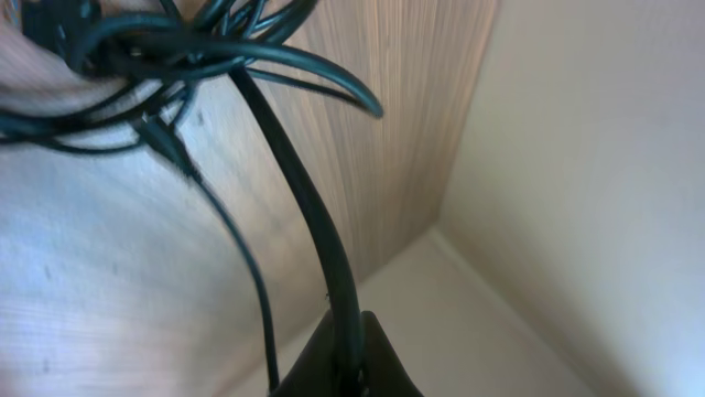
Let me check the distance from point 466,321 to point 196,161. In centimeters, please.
around 80.3 centimeters

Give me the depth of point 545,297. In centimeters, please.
around 73.4 centimeters

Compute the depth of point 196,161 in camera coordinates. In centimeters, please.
around 27.4 centimeters

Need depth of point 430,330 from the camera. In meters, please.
around 0.885 meters

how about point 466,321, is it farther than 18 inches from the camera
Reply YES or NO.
YES

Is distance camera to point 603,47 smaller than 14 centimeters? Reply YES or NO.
NO

